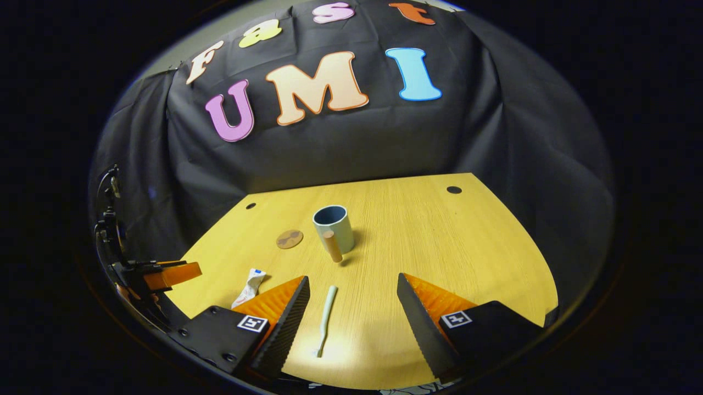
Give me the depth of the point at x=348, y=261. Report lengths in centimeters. 36.8 centimeters
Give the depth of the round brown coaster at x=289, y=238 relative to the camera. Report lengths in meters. 0.475 meters
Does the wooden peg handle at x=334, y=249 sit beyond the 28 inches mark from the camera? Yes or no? No
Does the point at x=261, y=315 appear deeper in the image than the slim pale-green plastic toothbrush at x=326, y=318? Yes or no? No
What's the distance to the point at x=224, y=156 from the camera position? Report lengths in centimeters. 69.6 centimeters
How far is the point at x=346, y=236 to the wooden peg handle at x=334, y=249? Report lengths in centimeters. 5.8 centimeters
